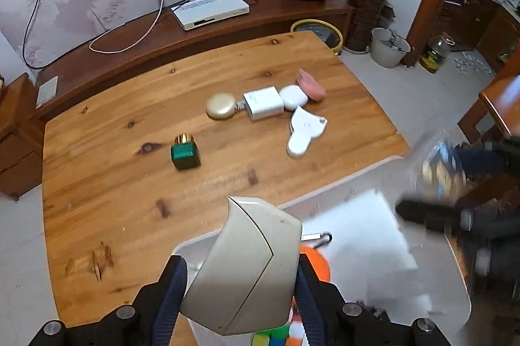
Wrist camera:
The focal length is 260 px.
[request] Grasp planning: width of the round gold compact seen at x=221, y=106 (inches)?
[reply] 2.0 in
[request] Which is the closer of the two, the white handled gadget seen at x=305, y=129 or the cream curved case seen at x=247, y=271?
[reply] The cream curved case
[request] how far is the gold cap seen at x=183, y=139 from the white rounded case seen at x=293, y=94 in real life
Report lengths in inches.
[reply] 7.6 in
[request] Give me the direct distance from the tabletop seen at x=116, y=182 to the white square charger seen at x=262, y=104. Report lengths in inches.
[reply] 10.3 in
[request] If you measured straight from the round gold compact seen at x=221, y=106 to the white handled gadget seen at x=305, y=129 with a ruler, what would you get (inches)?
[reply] 5.4 in
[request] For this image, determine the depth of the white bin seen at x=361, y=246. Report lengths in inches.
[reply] 12.7 in
